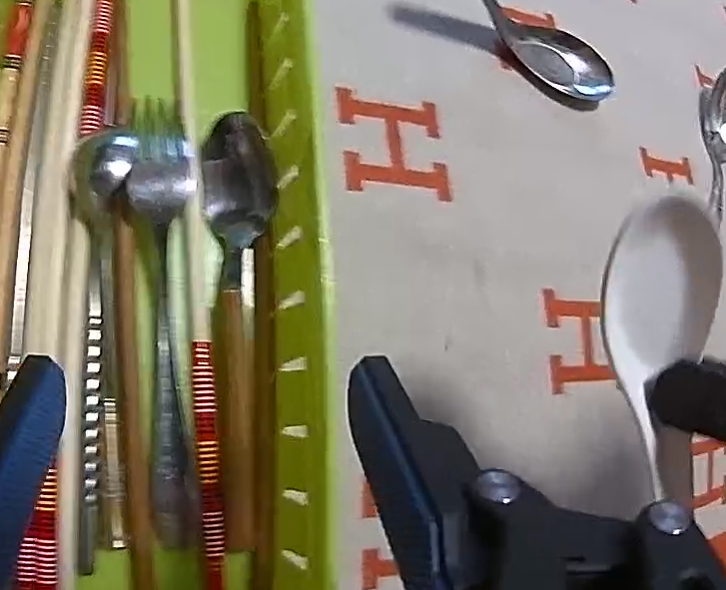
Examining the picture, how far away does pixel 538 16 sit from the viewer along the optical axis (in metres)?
0.30

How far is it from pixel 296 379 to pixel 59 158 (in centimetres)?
10.9

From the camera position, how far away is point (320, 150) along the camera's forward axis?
7.10 inches

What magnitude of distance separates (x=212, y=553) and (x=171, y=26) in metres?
0.20

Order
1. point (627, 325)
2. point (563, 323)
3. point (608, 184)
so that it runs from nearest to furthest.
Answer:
point (627, 325)
point (563, 323)
point (608, 184)

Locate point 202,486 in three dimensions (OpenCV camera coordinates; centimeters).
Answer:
(-4.8, 6.2, 18.4)

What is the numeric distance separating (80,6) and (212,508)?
19.1cm

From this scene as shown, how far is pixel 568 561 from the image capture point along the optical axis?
0.261ft

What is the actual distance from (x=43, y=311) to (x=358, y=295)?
11.0 cm

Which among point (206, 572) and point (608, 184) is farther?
point (608, 184)

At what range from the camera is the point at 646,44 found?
0.33m

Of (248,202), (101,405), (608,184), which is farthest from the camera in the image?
(608,184)

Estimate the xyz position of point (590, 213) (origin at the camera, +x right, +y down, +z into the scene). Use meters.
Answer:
(0.110, -0.035, 0.278)

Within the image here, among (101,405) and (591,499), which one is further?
(591,499)

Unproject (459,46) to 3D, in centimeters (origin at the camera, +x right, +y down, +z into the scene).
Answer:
(4.9, -11.3, 27.1)

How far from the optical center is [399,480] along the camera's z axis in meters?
0.10

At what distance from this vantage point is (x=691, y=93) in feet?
1.12

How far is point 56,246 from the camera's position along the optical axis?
0.18 metres

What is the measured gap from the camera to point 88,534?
16.8 cm

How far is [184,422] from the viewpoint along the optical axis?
0.610ft

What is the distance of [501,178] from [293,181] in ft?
0.35

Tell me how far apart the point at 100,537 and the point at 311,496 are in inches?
2.70
